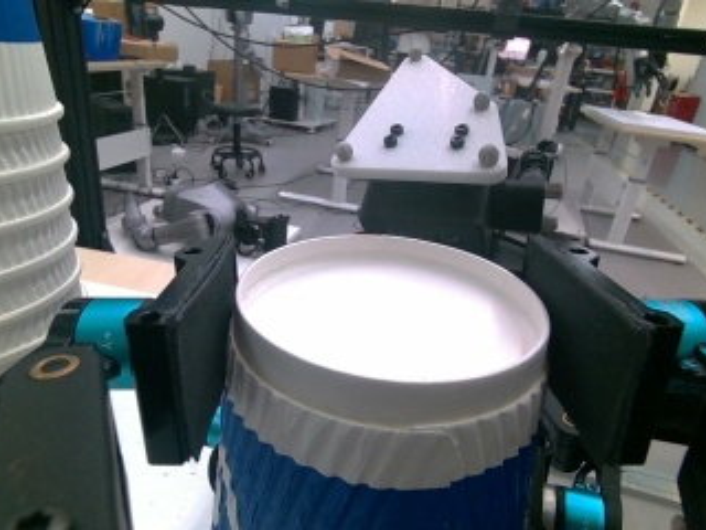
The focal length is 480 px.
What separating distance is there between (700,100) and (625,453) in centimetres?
453.5

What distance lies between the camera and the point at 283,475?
7.5 centimetres

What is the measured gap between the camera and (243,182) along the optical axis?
3.072 metres

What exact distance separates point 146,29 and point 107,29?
56.0 cm

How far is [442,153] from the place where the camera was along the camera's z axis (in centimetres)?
14.2

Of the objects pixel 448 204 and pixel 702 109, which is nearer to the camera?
pixel 448 204

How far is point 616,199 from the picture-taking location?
2889 millimetres

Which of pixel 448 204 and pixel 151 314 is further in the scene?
pixel 448 204

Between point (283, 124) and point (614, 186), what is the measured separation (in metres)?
2.987

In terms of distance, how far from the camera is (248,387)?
3.08 inches

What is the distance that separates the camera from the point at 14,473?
0.049m

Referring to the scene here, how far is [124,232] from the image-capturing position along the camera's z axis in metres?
2.122

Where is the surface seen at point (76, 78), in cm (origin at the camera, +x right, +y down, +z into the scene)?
(-69.3, -46.7, 116.8)

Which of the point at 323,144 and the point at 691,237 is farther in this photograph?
the point at 323,144

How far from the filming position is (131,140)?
8.159 feet

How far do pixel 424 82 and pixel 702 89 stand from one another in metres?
4.446

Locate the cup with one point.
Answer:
(389, 332)

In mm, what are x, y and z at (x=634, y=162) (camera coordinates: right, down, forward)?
(1548, -566, 2672)
